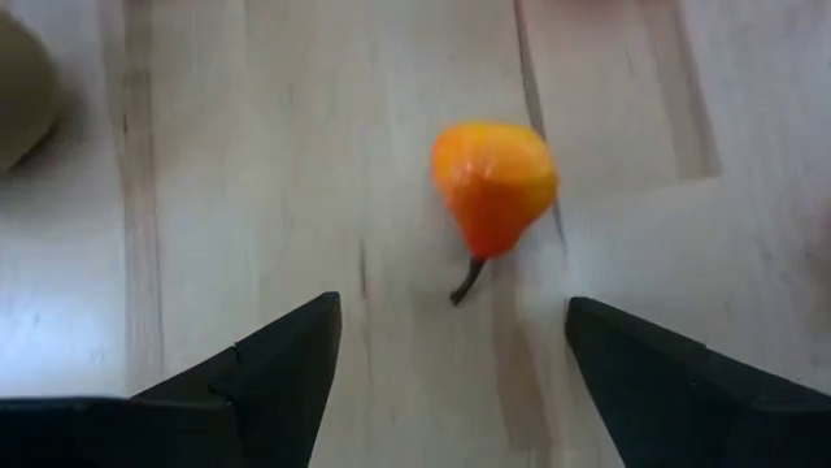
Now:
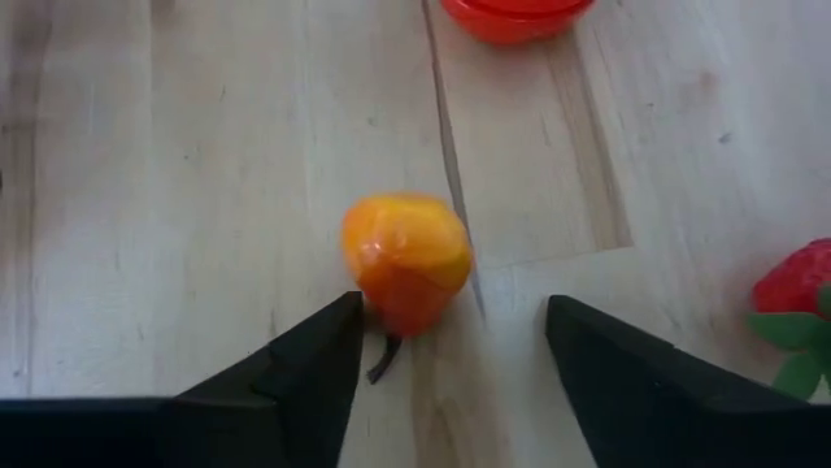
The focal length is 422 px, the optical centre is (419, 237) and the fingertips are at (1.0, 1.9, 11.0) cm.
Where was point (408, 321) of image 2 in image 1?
[493, 243]
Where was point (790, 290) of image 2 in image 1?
out of view
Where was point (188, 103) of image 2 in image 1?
[280, 49]
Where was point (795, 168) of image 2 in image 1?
out of view
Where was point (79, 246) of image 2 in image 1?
[191, 180]
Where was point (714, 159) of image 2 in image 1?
[816, 84]
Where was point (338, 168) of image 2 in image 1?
[421, 105]
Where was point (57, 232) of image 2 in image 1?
[173, 169]
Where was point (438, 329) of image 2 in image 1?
[517, 258]
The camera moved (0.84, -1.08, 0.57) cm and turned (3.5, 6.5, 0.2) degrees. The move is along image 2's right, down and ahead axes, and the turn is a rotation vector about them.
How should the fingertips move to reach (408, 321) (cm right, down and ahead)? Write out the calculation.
Same point in image 1: (493, 243)
Lens distortion: small
Without the rotation = (493, 243) rotated by (-3.5, -6.5, -0.2) degrees = (445, 268)
Shift in y = 268 − 321 = -53 px
Pixels from centre = 268 − 237 = 31 px
Depth = (focal length × move down − pixels from centre × move ahead) / shift = (422 × (-1.08) − 31 × 0.57) / (-53) = (-455.76 − 17.67) / (-53) = -473.43 / (-53) = 8.9 cm
Right of the camera = (x − centre x) × depth / focal length = (408 − 419) × 8.9 / 422 = -0.2 cm
Down from the camera = (y − centre y) × depth / focal length = (321 − 237) × 8.9 / 422 = 1.8 cm
From the fingertips = (right, down, depth) − fingertips = (-0.2, 1.8, 8.9) − (1.0, 1.9, 11.0) = (-1.2, -0.1, -2.1) cm
Would the fingertips close on that exact spot? yes
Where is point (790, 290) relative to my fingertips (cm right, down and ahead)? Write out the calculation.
Same point in image 1: out of view, so can't triangulate
Estimated depth ≈ 9.3 cm
Right of the camera ≈ 8.3 cm
Down from the camera ≈ 1.2 cm
From the fingertips = (right, down, depth) − fingertips = (8.3, 1.2, 9.3) − (1.0, 1.9, 11.0) = (7.3, -0.7, -1.7) cm
Would the fingertips close on that exact spot? no
